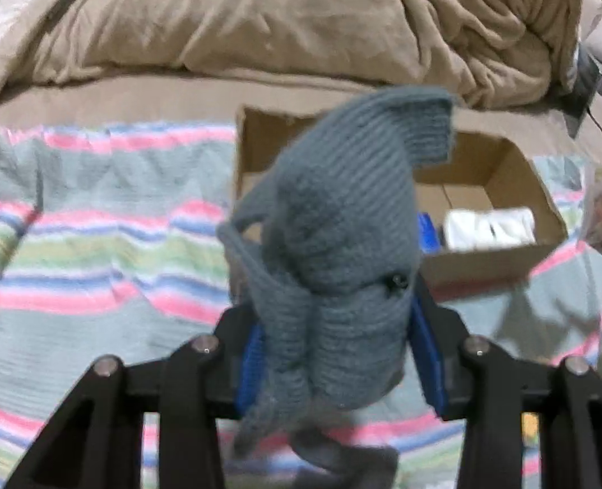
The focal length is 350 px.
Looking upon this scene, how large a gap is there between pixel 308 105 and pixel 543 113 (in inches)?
21.47

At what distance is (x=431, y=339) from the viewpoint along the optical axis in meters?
0.082

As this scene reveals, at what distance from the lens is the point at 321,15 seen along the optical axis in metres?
0.370

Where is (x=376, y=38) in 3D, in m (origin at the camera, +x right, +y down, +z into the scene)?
(0.097, -0.273, 0.391)

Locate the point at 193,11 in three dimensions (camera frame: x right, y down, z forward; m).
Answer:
(-0.144, -0.282, 0.342)

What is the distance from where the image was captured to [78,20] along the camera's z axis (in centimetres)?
32.6

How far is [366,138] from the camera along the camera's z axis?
0.088m

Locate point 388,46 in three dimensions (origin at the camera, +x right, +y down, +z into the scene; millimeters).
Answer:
(115, -267, 399)

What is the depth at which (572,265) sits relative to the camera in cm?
26.9

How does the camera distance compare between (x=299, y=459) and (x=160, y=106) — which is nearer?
(x=299, y=459)

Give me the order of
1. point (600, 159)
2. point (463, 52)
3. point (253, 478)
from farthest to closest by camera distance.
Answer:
1. point (600, 159)
2. point (463, 52)
3. point (253, 478)

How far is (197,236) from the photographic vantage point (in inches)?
9.74

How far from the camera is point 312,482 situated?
0.171 m

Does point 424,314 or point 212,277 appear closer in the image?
point 424,314

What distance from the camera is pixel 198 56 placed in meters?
0.388

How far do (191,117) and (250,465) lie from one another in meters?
0.352

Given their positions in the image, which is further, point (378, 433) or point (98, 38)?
point (98, 38)

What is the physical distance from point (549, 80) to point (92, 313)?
816 millimetres

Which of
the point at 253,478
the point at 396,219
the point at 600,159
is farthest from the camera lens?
the point at 600,159

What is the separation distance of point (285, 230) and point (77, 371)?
0.209 meters

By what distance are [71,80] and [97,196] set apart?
26.2 cm

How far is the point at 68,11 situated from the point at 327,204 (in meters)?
0.519

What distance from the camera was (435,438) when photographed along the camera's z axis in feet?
0.676
